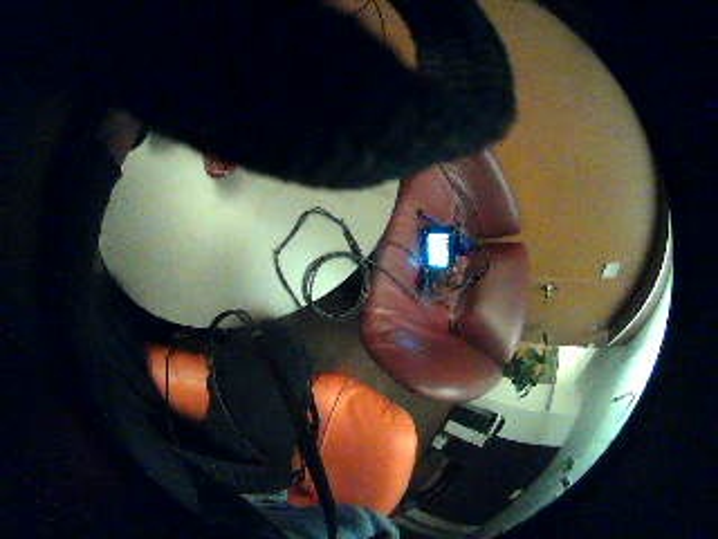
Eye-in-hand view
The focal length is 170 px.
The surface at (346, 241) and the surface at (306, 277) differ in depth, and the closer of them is the surface at (306, 277).
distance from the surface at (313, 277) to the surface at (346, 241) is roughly 4.6 inches
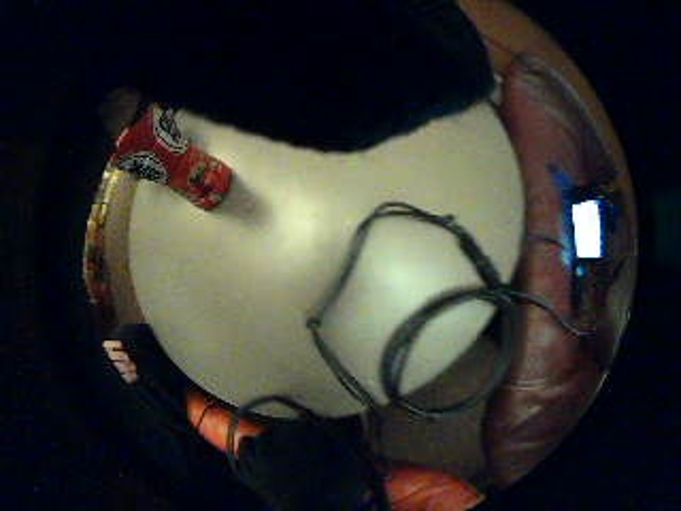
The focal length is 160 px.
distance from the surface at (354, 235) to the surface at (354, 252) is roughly 0.7 inches
